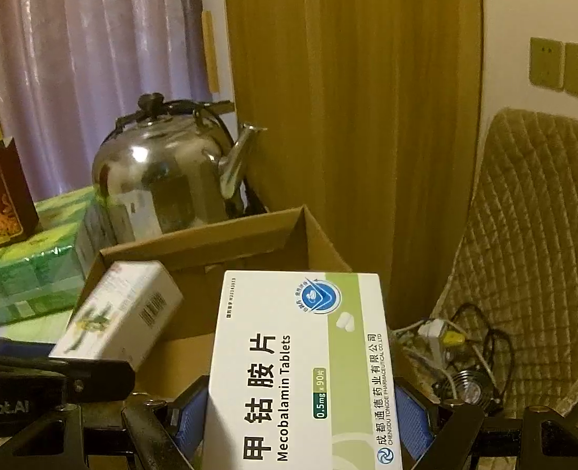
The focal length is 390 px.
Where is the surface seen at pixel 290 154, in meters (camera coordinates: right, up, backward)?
(0.001, 0.145, -0.695)

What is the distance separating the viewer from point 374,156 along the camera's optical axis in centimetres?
73.4

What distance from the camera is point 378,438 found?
10.8cm

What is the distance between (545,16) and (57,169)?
1.566 meters

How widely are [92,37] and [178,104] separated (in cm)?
100.7

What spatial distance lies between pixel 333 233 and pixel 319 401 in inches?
26.60

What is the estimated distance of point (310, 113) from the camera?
2.194 ft

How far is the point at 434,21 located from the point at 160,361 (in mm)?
728

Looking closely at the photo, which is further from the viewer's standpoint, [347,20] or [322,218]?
[322,218]

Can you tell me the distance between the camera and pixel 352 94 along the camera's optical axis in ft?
2.197

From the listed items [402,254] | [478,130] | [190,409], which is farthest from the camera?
[402,254]

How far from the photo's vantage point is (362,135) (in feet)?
2.328

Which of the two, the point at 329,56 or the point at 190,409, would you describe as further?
the point at 329,56

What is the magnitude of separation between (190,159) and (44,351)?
38.4 cm

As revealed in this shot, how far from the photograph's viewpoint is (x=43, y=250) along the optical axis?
0.450 m

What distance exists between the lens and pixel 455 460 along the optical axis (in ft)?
0.199

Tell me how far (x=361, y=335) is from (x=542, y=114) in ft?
2.004

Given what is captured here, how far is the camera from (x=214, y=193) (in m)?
0.540

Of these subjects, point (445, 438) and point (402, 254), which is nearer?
point (445, 438)

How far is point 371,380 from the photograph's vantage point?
4.86 inches

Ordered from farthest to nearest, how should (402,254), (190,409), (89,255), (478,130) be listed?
(402,254) → (478,130) → (89,255) → (190,409)

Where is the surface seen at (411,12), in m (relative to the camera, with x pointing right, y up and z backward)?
(0.218, 0.420, -0.619)

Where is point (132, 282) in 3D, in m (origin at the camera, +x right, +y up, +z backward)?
(-0.081, -0.023, -0.191)
